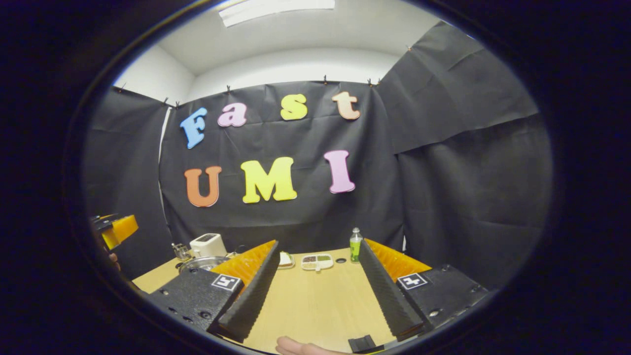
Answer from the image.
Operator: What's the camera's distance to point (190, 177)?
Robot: The depth is 843 millimeters.
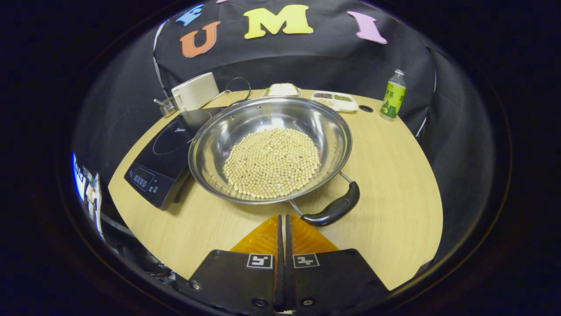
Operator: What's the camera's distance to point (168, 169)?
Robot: The depth is 217 millimeters.
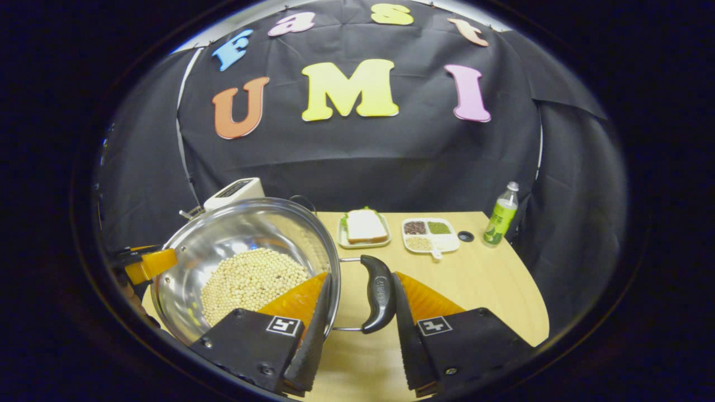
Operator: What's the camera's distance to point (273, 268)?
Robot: The depth is 197 millimeters.
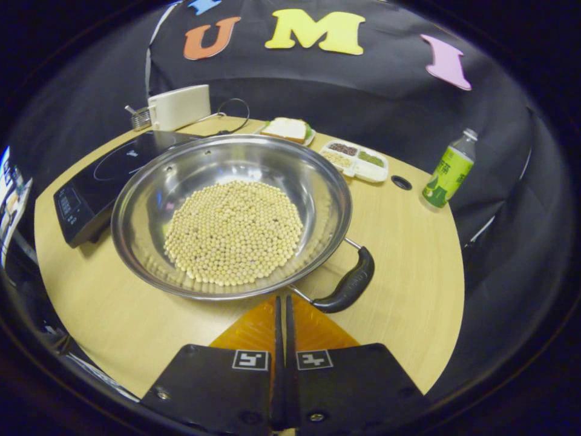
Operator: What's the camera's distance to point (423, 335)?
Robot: The depth is 151 millimeters.
